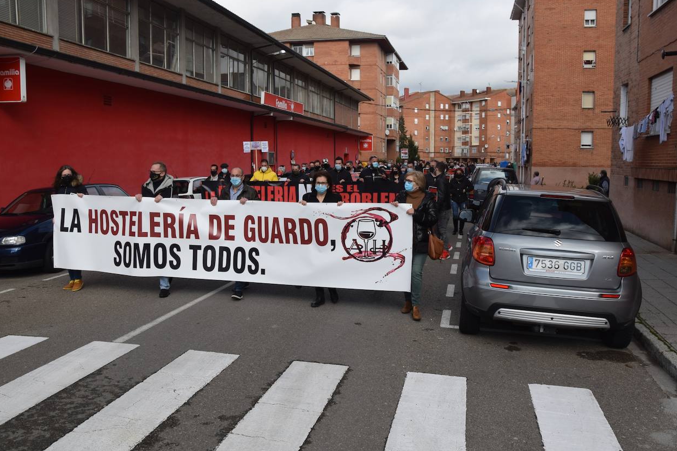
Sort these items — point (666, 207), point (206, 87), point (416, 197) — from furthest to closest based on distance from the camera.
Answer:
point (206, 87), point (666, 207), point (416, 197)

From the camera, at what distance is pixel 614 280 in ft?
19.8

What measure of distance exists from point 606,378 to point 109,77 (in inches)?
679

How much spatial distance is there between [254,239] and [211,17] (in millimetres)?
20545

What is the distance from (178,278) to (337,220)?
11.9ft

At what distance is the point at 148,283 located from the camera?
391 inches

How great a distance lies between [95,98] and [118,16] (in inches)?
144

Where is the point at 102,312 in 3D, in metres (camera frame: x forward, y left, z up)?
(7.83, 2.99, -1.10)

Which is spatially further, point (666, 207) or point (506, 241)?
point (666, 207)

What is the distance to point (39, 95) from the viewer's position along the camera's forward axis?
16.6 metres

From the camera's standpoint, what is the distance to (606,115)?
37.9 m

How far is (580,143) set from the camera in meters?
38.8

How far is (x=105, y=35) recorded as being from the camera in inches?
791

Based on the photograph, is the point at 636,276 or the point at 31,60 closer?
the point at 636,276

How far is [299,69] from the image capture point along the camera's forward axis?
136ft

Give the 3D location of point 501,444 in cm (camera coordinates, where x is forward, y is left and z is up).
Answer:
(414, -110, -148)

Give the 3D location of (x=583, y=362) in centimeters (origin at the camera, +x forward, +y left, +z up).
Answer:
(605, -242, -135)

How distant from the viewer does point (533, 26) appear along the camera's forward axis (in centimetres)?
3958

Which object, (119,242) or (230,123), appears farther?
(230,123)

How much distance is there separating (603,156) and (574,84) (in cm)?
489

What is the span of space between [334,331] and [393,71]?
2829 inches

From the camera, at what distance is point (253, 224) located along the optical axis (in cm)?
865

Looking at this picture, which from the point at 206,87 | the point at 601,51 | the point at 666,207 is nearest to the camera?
the point at 666,207
